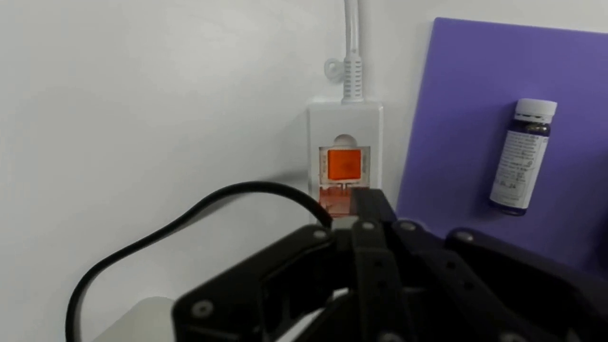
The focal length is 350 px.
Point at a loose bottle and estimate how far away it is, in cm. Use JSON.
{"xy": [522, 156], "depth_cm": 22.9}
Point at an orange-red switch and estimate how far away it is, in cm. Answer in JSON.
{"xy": [345, 165], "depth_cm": 22.8}
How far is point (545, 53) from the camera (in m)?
0.233
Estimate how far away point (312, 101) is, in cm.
25.7
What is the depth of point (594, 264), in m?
0.263
